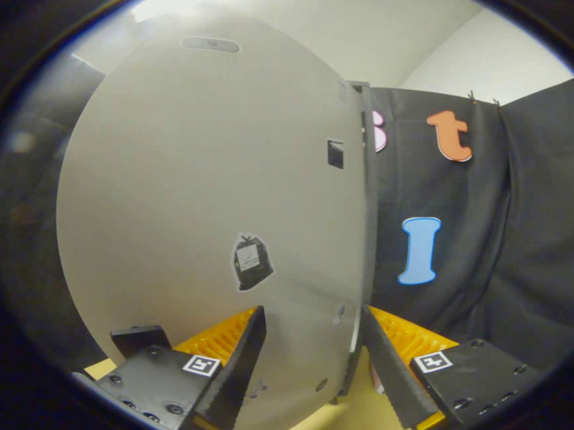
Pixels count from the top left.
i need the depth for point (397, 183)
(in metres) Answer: 0.729
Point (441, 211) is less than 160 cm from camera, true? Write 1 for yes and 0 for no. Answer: 1
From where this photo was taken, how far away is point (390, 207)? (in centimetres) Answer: 73.7
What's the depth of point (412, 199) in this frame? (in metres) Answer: 0.708
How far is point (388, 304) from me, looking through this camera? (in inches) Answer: 28.8
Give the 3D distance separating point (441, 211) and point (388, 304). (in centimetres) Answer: 47.7
